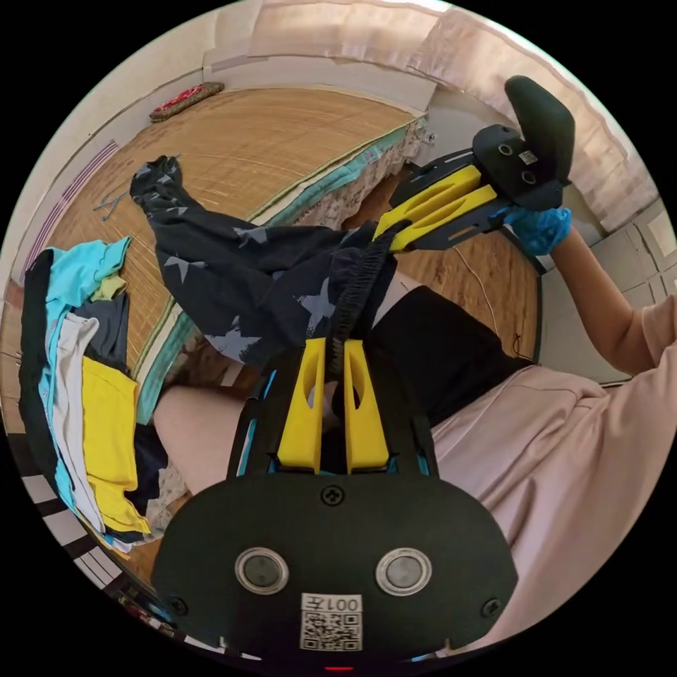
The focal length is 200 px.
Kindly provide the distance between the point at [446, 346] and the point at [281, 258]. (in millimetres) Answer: I'd say 235 millimetres.
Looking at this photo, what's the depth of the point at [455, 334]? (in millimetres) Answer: Close to 200 millimetres.
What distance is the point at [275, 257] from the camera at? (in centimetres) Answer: 25.1 centimetres.
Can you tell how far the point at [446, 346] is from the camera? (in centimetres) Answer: Approximately 19.3 centimetres.
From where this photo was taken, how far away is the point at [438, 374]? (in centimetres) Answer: Estimated at 18.4 centimetres.
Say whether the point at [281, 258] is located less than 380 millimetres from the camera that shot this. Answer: yep
